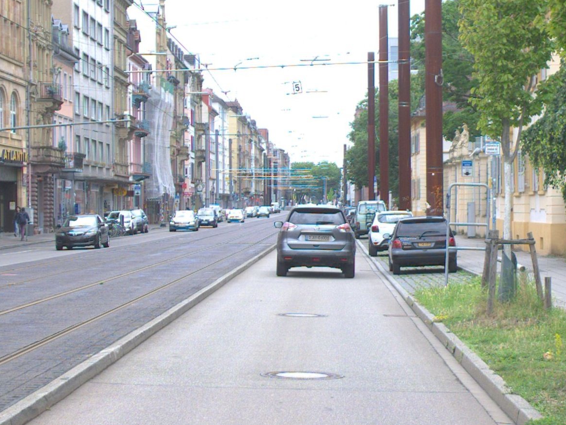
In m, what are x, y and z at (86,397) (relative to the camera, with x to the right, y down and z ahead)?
(-1.61, 1.51, 13.56)

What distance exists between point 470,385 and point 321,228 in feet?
72.3

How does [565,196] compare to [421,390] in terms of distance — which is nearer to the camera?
[421,390]

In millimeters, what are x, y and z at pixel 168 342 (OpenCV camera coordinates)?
(-1329, 1493, 19192)

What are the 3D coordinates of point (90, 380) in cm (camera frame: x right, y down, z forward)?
(-162, 140, 1397)

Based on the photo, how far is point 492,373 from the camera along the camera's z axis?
15444 mm

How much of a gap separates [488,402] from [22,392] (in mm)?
3919

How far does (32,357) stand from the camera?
16162mm

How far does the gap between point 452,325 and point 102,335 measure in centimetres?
542

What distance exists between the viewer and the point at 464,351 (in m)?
18.4

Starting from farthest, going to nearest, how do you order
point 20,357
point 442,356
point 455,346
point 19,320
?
point 19,320, point 455,346, point 442,356, point 20,357

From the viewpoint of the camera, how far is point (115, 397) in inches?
539

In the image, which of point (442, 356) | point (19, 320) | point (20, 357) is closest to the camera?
point (20, 357)

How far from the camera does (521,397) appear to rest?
13.3 metres

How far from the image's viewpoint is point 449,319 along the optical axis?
22937mm

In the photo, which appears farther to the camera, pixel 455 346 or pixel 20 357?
pixel 455 346

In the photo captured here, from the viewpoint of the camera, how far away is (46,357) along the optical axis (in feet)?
52.5

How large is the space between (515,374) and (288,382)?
2103 mm

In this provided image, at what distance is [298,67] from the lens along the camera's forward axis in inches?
2720

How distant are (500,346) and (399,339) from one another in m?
2.17

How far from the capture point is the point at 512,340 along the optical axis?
1874 centimetres

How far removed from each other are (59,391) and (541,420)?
379 centimetres

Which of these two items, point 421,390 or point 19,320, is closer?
point 421,390
